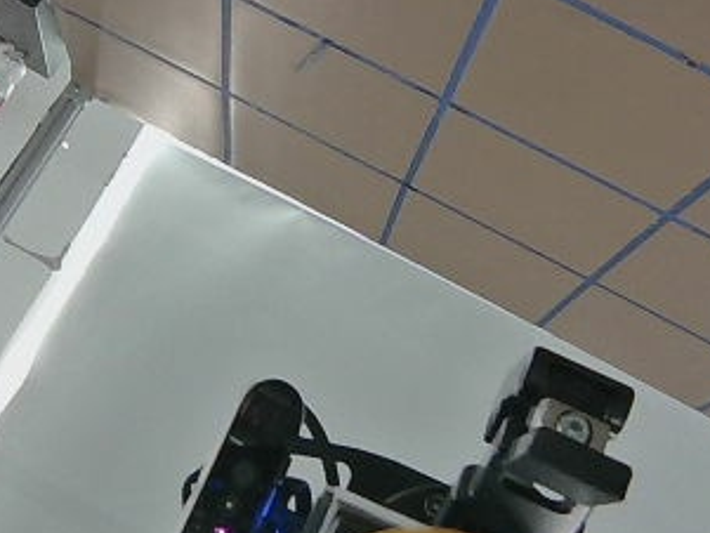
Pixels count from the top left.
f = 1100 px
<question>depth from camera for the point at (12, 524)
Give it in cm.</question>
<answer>I'd say 215.9 centimeters.</answer>
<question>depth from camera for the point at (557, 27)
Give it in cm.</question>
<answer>I'd say 86.4 centimeters.</answer>
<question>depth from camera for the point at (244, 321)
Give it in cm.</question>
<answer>I'd say 228.7 centimeters.</answer>
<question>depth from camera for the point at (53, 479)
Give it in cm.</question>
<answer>I'd say 218.4 centimeters.</answer>
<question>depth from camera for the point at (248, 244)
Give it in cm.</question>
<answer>I'd say 231.5 centimeters.</answer>
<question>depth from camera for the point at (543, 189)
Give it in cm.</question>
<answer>I'd say 113.6 centimeters.</answer>
